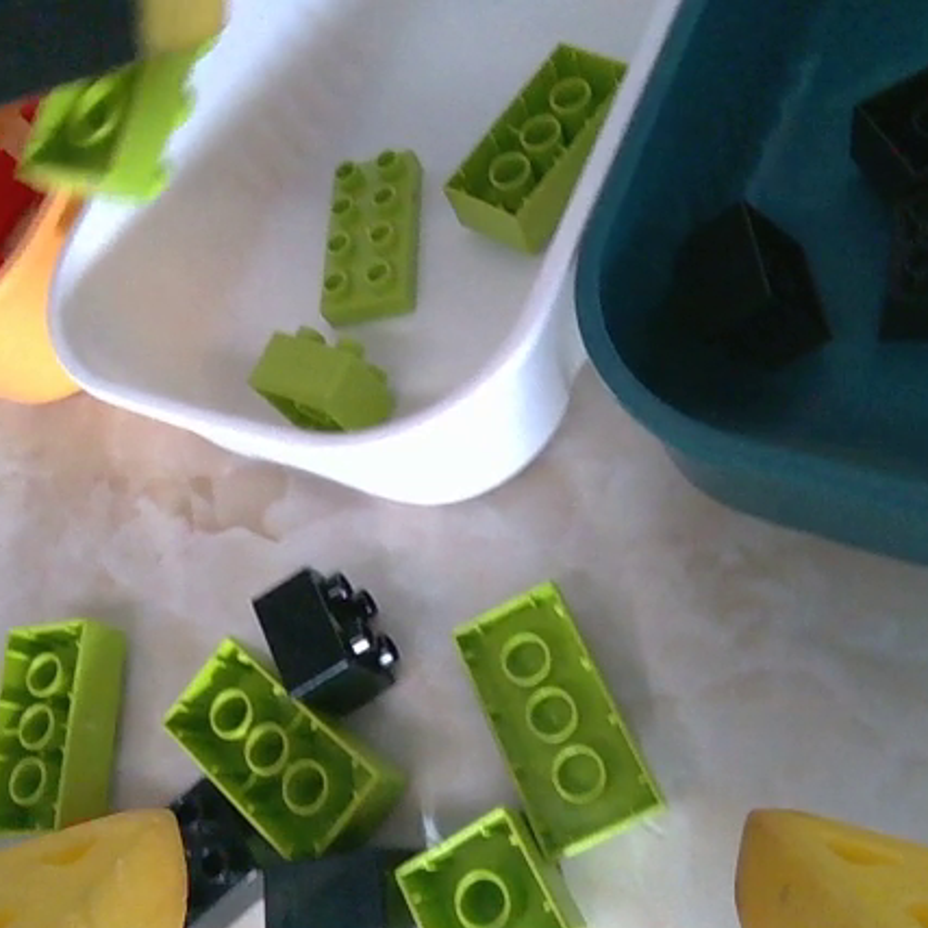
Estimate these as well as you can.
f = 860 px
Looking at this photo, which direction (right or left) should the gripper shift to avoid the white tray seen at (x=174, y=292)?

Right.

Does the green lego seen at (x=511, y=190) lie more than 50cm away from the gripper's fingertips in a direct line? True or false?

False.

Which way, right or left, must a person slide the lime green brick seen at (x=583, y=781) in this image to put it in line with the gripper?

Left.

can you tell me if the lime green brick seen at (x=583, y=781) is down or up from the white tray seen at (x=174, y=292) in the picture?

Down.

